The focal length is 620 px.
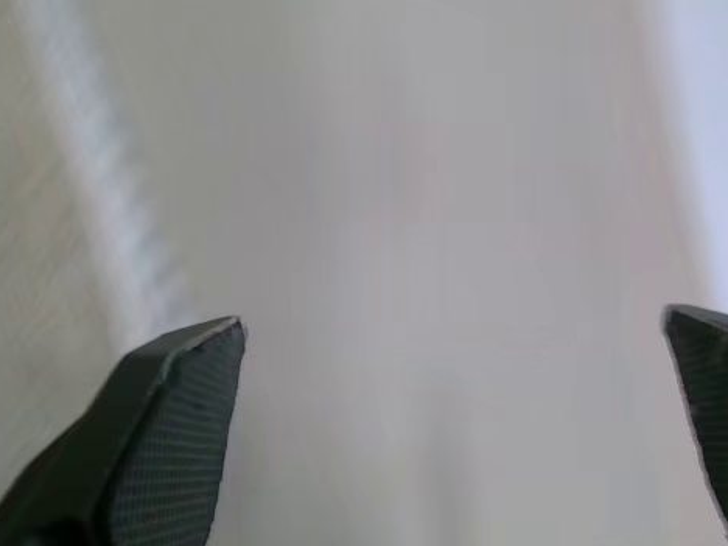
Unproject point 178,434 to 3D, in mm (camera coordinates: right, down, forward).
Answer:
(-22, 19, 74)

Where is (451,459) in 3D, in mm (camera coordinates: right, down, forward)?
(35, 73, 237)

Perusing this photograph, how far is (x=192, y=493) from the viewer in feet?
0.260

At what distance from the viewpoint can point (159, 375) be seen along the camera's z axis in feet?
0.237

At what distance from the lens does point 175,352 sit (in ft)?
0.255

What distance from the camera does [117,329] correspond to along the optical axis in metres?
0.143

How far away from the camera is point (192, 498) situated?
79 mm

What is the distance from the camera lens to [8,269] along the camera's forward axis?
0.436 ft

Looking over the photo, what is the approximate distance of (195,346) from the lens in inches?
3.29

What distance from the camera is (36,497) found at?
0.194 feet

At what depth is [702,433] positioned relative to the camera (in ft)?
0.291
